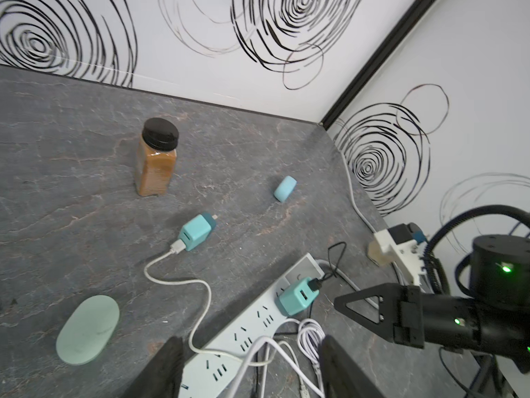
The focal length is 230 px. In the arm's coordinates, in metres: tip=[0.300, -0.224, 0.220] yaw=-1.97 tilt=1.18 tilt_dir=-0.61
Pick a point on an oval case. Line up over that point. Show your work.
Oval case: at (88, 329)
Spot straight below the gripper: (158, 379)
Offset right in the picture ~ -0.077 m
Offset up in the picture ~ 0.034 m
Picture right, in the arm's axes = (cos(yaw), sin(yaw)) = (cos(-1.97), sin(-1.97)) = (-0.389, -0.921)
Picture up, in the arm's axes = (-sin(yaw), cos(yaw)) = (0.921, -0.389)
Move = offset right * picture right + offset up * picture up = -0.077 * (-0.389, -0.921) + 0.034 * (0.921, -0.389) = (0.061, 0.058) m
New position = tip + move = (0.300, -0.224) + (0.061, 0.058) = (0.361, -0.166) m
Distance to move = sqrt(0.061**2 + 0.058**2) = 0.084 m
Lined up already (within 0.02 m)? 0.084 >= 0.02, so no
